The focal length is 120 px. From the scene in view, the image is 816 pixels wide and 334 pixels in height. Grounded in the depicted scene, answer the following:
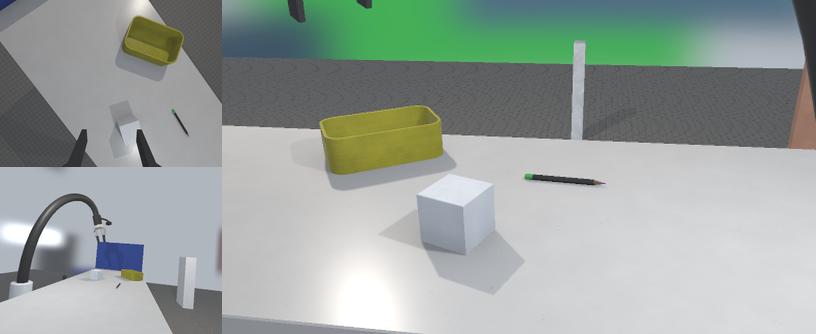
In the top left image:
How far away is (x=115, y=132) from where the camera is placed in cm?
44.7

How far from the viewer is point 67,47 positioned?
0.436 meters

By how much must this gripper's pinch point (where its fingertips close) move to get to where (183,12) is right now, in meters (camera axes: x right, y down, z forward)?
(0.842, -0.897, 1.192)

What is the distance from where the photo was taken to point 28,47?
1.398 feet

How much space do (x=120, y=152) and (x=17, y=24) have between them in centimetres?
60.6

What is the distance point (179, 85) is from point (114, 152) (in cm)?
36.3

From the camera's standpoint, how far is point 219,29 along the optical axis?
1390 millimetres

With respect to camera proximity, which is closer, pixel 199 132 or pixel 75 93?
pixel 75 93

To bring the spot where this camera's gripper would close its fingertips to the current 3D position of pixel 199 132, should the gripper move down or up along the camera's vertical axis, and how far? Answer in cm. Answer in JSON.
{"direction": "down", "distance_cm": 12.5}

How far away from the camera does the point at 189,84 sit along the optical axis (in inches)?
18.50

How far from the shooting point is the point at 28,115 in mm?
1227

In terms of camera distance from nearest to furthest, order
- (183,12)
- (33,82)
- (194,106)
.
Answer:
(33,82) < (194,106) < (183,12)

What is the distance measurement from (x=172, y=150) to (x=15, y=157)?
152.7 cm

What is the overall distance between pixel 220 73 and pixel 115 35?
1.588 m

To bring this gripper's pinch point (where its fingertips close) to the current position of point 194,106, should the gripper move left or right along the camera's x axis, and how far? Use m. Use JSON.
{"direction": "right", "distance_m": 0.334}

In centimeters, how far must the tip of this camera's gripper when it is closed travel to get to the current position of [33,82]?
39.1

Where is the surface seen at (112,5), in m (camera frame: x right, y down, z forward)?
(0.005, -0.298, 0.449)

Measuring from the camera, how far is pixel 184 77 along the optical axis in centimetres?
46.8

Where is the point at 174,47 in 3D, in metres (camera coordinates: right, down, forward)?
(0.239, -0.136, 0.440)

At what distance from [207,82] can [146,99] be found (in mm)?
1356

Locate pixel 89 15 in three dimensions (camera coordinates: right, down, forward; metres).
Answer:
(-0.081, -0.257, 0.443)

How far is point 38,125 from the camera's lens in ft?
4.048

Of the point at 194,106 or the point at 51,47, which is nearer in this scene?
the point at 51,47

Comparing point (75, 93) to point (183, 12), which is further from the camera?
point (183, 12)

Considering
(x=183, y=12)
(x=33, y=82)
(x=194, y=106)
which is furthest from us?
(x=183, y=12)

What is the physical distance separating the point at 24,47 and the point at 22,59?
4.5cm

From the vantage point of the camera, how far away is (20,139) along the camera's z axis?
1219 millimetres
